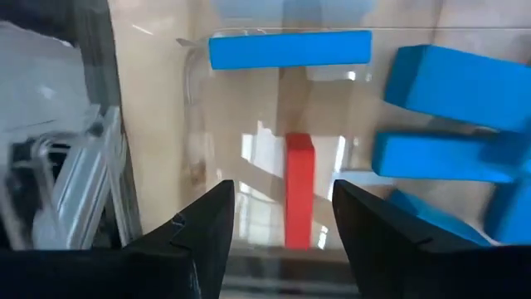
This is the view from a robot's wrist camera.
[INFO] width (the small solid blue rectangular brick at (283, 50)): 0.6 in.
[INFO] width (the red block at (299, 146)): 0.6 in.
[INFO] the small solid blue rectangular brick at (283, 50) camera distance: 4.9 in.
